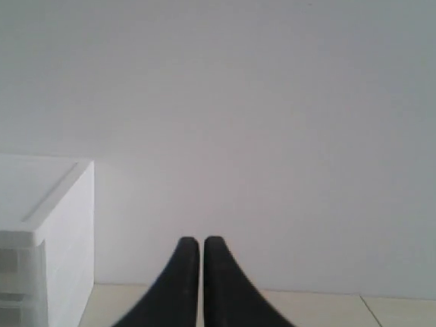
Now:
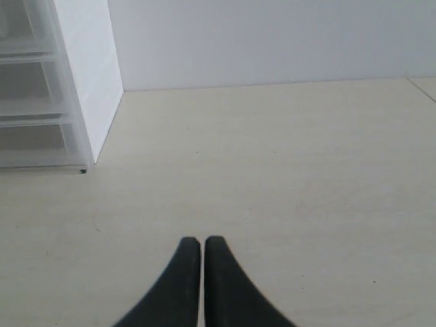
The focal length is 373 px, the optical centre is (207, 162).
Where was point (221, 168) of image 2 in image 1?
out of view
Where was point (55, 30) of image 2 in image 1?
[41, 276]
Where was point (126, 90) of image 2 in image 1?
[96, 283]
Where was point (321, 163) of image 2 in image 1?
out of view
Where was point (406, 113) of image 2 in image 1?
out of view
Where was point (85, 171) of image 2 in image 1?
out of view
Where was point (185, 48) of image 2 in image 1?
[159, 250]
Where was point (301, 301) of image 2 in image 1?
out of view
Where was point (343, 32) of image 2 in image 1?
[302, 251]
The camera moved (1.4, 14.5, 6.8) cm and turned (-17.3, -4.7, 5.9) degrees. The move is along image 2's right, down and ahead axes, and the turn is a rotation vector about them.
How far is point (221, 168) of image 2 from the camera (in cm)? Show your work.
In image 1: out of view, so can't triangulate
Estimated depth ≈ 46.0 cm
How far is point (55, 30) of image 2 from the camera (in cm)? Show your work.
In image 1: (41, 276)
Lens distortion: small
With the camera's turn undone = (41, 276) rotated by (17.3, 4.7, -5.9) degrees = (89, 172)
Disparity in y = 172 − 30 = 142 px
Pixels from centre = 172 − 162 = 10 px
Depth = (focal length × move down − pixels from centre × move ahead) / disparity = (373 × 14.5 − 10 × 6.8) / 142 = (5408.5 − 68) / 142 = 5340.5 / 142 = 37.6 cm
